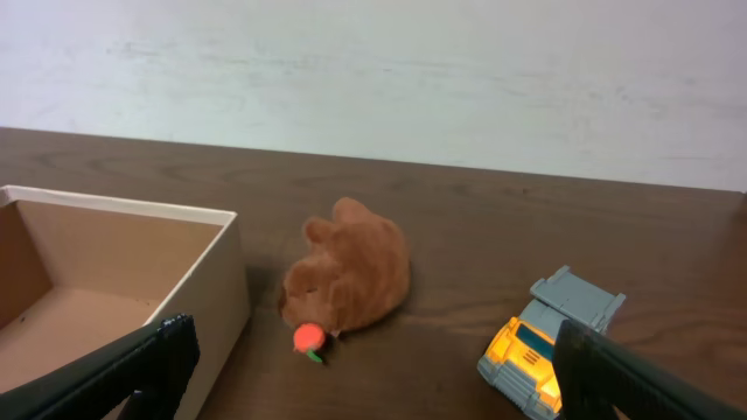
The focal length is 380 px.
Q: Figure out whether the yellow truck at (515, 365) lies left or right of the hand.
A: right
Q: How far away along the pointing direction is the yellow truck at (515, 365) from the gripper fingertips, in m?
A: around 0.109 m
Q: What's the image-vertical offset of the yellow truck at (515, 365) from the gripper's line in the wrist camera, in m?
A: 0.123 m down
